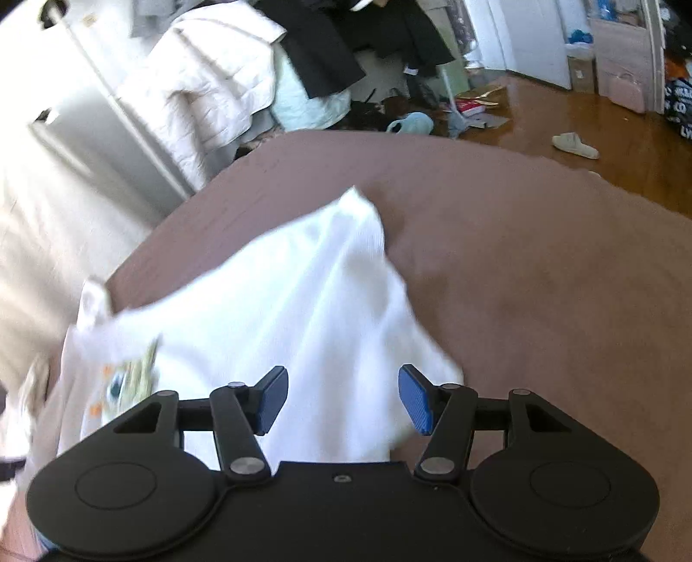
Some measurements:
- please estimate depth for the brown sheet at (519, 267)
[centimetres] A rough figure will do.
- The brown sheet at (519, 267) sits about 23 cm away.
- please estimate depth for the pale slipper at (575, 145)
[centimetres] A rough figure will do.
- The pale slipper at (575, 145) sits about 109 cm away.
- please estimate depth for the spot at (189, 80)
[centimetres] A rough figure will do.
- The spot at (189, 80) sits about 75 cm away.
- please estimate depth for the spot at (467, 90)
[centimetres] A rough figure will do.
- The spot at (467, 90) sits about 160 cm away.
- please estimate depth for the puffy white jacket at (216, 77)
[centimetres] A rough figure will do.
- The puffy white jacket at (216, 77) sits about 79 cm away.
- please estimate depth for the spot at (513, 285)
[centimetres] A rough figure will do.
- The spot at (513, 285) sits about 23 cm away.
